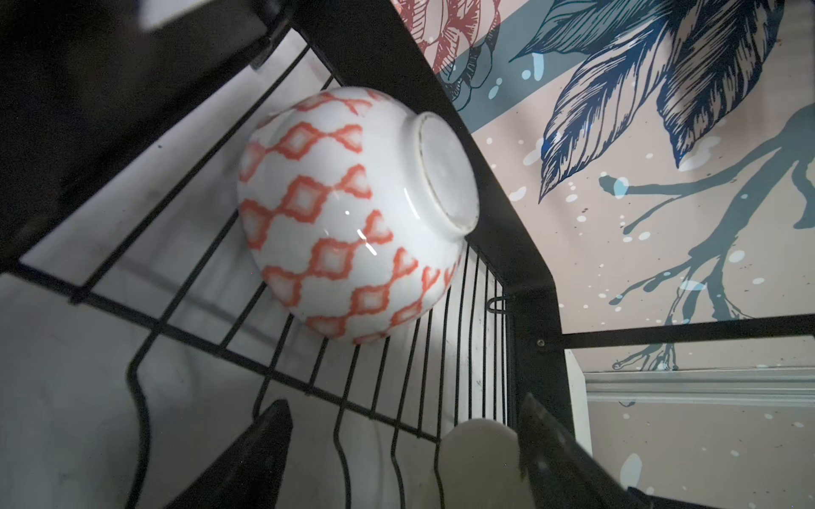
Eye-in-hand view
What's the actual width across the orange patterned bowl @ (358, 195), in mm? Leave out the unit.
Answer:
95
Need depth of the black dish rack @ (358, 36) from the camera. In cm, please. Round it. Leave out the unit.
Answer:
14
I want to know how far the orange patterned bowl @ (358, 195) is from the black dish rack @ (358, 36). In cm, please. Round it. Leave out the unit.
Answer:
9
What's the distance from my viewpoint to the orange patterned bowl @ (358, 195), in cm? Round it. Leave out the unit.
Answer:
10
